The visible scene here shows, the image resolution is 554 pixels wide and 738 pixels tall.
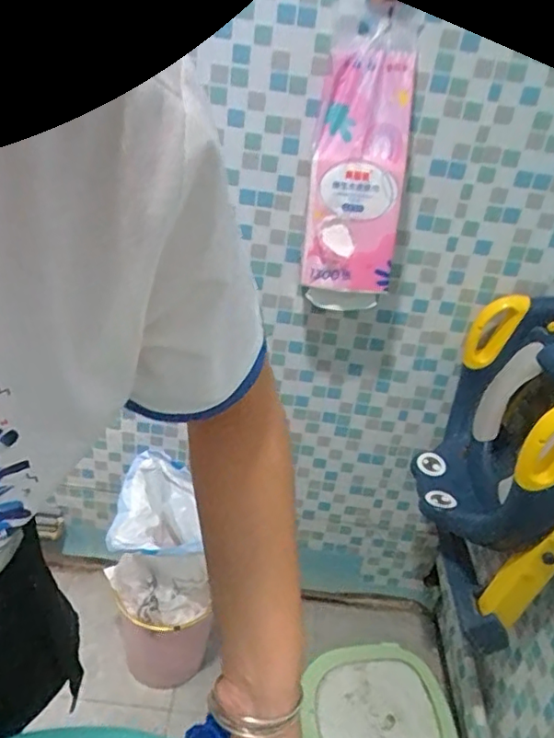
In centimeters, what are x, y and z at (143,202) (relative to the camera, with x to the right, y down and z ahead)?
(-5.6, -6.9, 24.6)

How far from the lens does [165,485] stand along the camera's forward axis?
49.49 inches

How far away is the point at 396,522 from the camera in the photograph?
4.412 ft

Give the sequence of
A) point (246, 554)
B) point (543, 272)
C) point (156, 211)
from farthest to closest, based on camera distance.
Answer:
point (543, 272), point (246, 554), point (156, 211)

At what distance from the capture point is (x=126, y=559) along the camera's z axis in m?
1.125

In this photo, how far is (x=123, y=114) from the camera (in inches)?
9.21

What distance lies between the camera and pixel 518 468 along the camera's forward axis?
0.798 m

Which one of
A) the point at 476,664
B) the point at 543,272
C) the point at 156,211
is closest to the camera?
the point at 156,211

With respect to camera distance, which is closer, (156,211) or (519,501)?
(156,211)

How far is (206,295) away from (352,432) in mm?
984

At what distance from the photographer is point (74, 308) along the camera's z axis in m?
0.262

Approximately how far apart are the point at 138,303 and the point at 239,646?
268 mm

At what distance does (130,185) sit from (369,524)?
1.228 m

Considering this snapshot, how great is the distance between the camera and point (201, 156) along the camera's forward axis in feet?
0.838

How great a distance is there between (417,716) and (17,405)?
3.484 feet

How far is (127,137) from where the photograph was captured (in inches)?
9.32

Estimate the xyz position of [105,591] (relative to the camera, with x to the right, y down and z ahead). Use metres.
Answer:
(-0.402, 0.520, 1.377)

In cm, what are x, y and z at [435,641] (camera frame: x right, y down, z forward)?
(38.3, 65.9, 142.1)

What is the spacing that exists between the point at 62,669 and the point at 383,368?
30.53 inches

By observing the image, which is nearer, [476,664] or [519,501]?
[519,501]

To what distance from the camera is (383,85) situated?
877 millimetres

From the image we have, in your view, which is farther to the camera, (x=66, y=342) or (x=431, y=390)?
(x=431, y=390)

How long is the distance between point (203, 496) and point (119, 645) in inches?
41.70
